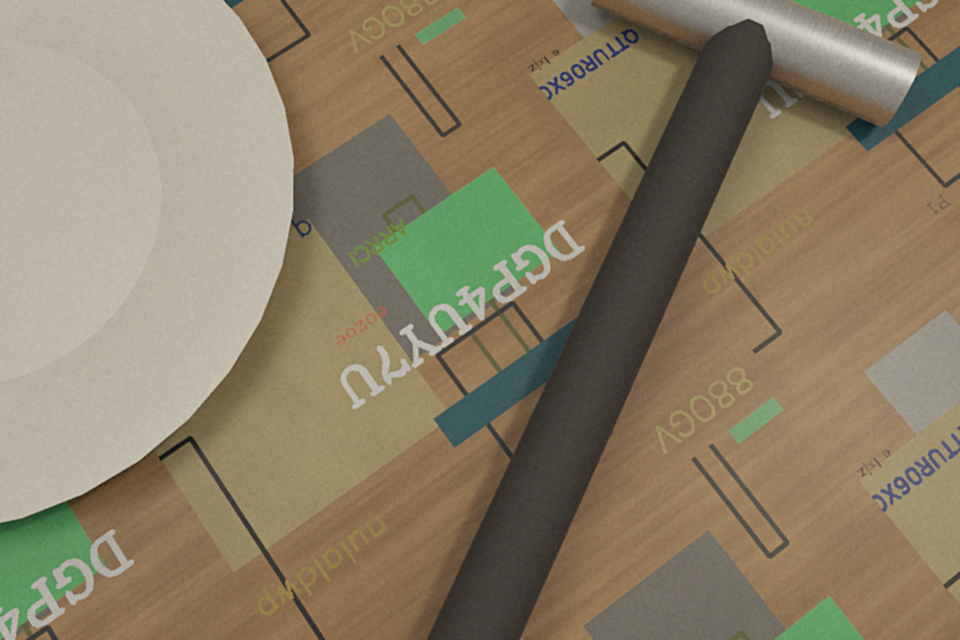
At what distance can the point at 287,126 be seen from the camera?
1.128 feet

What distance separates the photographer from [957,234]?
35.1 cm

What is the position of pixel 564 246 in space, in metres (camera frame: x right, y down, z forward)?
(0.029, -0.025, 0.349)

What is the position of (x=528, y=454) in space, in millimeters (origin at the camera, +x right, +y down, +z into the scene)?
(15, 40, 308)

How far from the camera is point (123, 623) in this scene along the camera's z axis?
0.316m

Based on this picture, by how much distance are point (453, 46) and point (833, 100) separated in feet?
0.439

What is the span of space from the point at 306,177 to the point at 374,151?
0.025m

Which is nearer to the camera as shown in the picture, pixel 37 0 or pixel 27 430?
pixel 27 430

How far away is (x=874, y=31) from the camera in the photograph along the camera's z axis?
372mm

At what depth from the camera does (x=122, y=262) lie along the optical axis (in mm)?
342

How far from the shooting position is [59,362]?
1.091 feet

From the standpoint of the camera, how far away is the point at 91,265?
0.342m

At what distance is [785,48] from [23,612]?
30.5 cm

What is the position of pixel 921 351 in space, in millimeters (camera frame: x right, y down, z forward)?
(147, 10, 340)

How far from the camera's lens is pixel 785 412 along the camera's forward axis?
0.335 meters

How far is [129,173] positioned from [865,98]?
251 mm

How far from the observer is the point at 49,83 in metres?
0.359

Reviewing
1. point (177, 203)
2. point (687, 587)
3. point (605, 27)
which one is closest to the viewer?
point (687, 587)

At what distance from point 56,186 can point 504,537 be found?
0.635ft

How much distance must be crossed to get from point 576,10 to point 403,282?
0.395 feet

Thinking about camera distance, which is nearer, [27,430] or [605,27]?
[27,430]

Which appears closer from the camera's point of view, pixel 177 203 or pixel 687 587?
pixel 687 587

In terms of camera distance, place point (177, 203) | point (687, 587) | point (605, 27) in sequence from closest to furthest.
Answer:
point (687, 587) → point (177, 203) → point (605, 27)
